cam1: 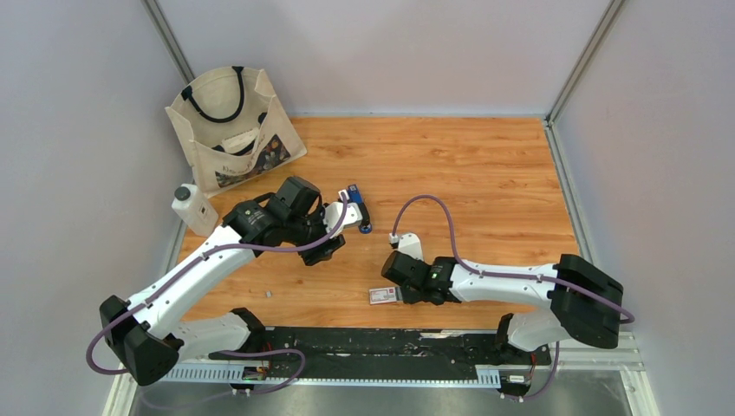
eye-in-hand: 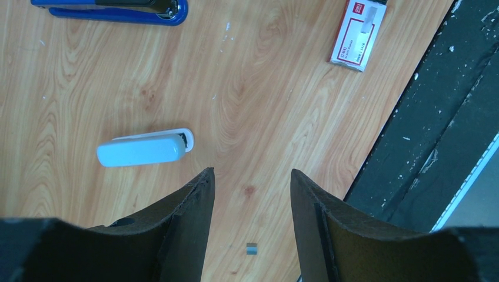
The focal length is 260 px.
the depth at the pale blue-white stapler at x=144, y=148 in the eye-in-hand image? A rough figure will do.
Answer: 271 mm
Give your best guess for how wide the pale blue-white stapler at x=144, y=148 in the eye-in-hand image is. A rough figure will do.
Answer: 34 mm
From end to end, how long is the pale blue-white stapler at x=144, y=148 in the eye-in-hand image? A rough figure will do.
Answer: 108 mm
